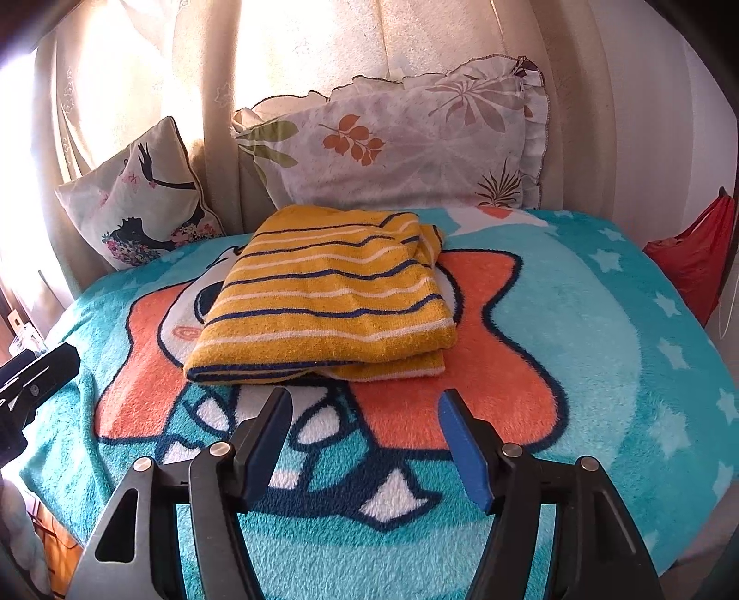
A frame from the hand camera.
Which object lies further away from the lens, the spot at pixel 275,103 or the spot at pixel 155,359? the spot at pixel 275,103
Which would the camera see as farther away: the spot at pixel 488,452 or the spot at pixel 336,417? the spot at pixel 336,417
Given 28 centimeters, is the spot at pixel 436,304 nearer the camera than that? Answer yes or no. yes
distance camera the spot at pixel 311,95 32.8 centimeters
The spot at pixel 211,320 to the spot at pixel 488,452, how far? 21.0 centimeters
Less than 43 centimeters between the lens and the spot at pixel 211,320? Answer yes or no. yes
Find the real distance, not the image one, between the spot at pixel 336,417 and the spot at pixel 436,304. 9.9 centimeters
